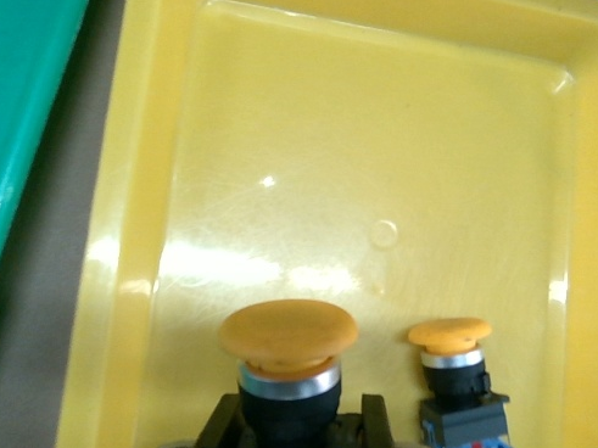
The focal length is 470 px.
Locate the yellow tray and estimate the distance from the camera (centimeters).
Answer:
(430, 143), 25.5 centimeters

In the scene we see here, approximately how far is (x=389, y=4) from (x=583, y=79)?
4.79 inches

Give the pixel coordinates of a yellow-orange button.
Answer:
[289,346]

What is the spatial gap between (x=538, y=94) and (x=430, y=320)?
0.486 feet

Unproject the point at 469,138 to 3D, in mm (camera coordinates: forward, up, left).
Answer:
(258, 48, -95)

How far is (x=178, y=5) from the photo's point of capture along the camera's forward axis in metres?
0.234

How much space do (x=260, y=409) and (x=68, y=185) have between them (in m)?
0.158

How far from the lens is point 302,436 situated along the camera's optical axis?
0.399ft

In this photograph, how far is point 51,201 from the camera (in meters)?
0.227

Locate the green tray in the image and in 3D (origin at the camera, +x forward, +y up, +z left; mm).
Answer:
[5,104], at (232, 55, 136)

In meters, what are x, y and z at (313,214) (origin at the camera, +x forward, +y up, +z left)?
(0.240, 0.004, -0.008)

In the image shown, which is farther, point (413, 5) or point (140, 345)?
point (413, 5)

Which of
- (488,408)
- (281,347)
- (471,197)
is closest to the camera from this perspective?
(281,347)

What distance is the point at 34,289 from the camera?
219mm

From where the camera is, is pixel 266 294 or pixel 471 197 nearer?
pixel 266 294

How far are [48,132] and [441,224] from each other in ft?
0.652

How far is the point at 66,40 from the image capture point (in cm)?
21.7

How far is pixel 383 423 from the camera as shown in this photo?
13.4 cm

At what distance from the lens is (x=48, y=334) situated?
0.216 meters

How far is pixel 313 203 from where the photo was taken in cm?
24.1
